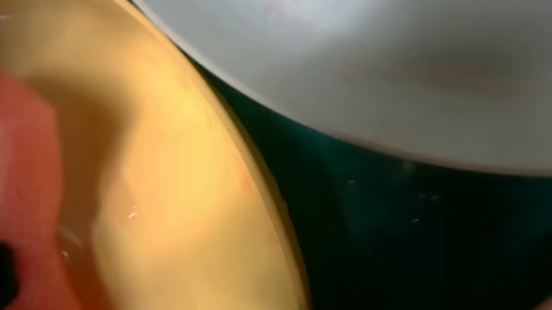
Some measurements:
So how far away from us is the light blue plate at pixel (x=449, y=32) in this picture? 76 mm
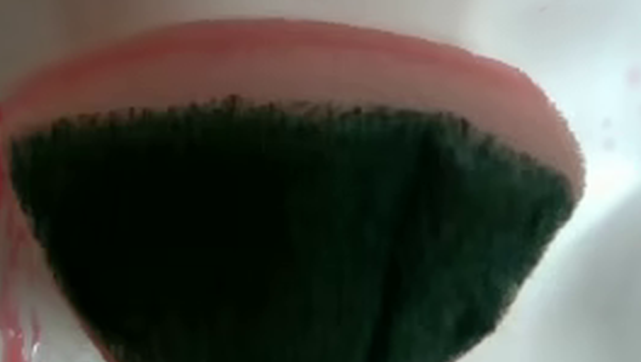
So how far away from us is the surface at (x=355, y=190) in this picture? 70 mm
